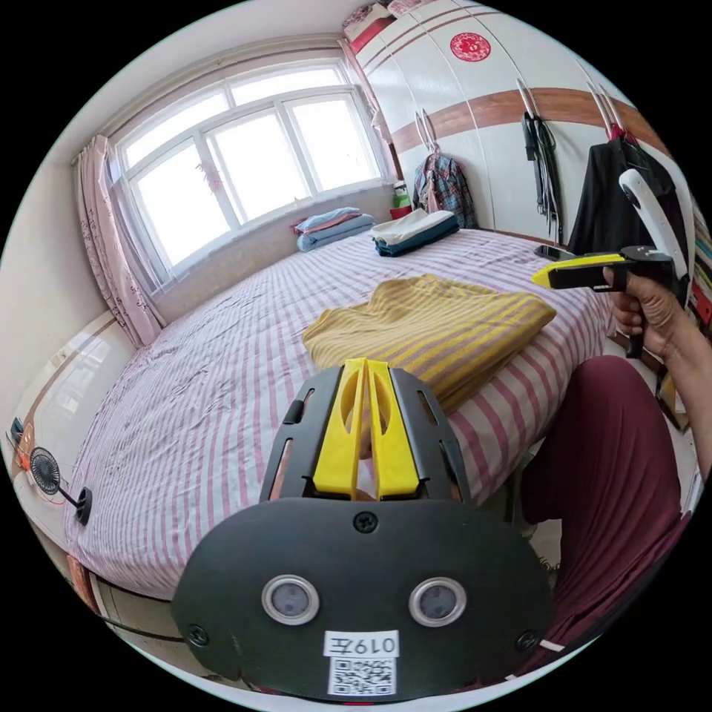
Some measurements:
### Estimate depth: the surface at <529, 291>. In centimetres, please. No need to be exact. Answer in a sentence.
The distance between the lens and the surface at <529, 291> is 37 cm.

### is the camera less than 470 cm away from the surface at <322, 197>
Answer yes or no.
yes

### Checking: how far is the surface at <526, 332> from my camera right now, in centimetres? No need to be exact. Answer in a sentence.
From the viewpoint of this photo, the surface at <526, 332> is 24 cm away.

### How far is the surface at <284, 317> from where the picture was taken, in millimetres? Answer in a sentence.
The surface at <284, 317> appears at a camera distance of 681 mm.

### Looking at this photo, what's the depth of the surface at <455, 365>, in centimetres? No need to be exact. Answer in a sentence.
The distance between the lens and the surface at <455, 365> is 22 cm.

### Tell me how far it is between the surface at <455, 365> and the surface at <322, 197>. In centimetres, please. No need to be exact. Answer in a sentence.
The estimated distance from the surface at <322, 197> to the surface at <455, 365> is 253 cm.

